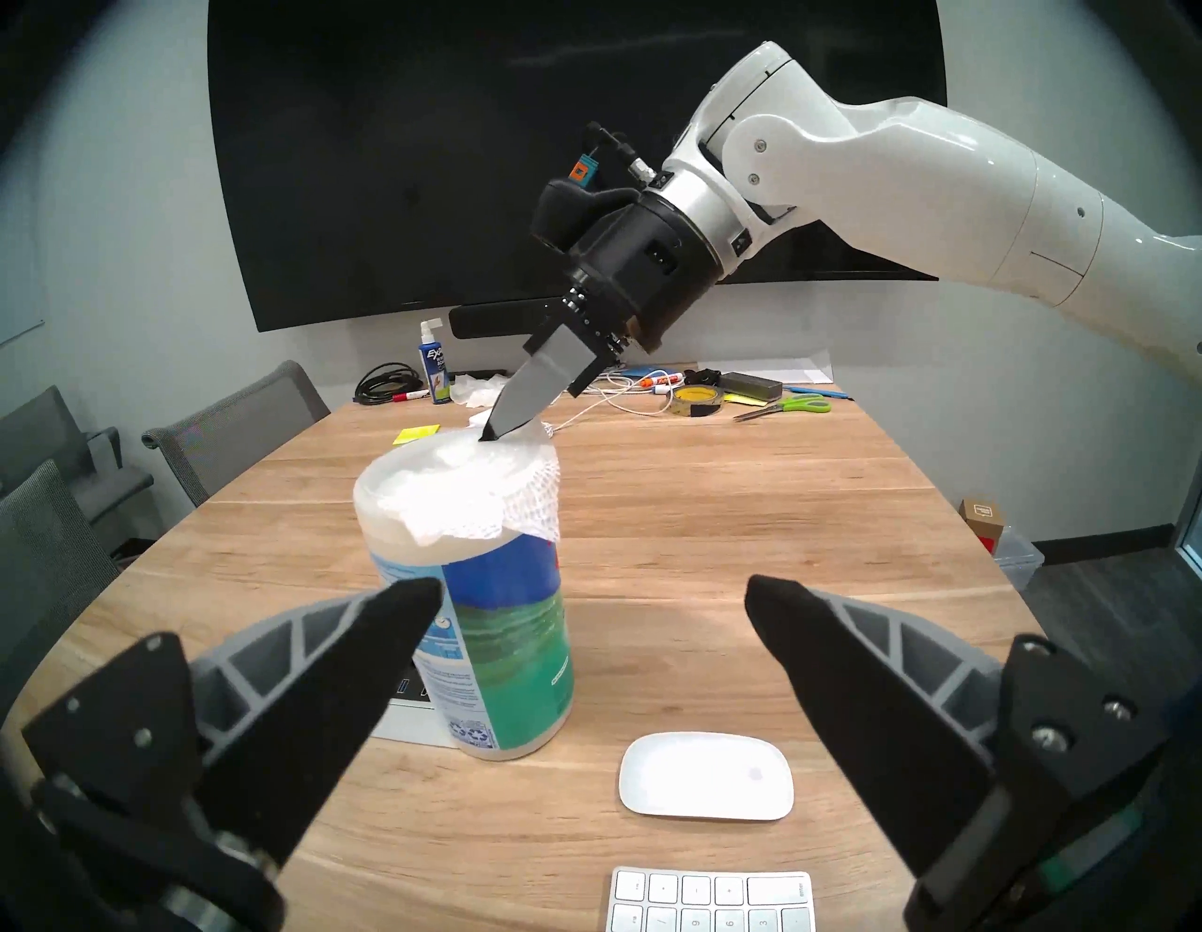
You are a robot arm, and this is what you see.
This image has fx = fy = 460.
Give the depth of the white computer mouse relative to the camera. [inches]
10.7 in
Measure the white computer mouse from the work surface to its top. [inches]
0.7 in
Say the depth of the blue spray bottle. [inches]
39.6 in
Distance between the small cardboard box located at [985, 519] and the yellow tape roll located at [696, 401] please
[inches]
39.8 in
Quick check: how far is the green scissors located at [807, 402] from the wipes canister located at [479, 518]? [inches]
31.1 in
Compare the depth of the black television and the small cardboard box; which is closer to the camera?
The black television
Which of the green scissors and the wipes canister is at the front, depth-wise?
The wipes canister
